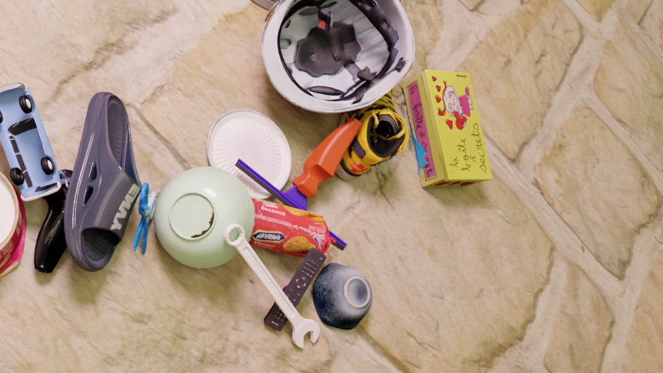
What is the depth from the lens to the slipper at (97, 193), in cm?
90.1
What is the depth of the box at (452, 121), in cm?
125.7
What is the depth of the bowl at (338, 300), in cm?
105.4
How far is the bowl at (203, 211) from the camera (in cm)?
92.4
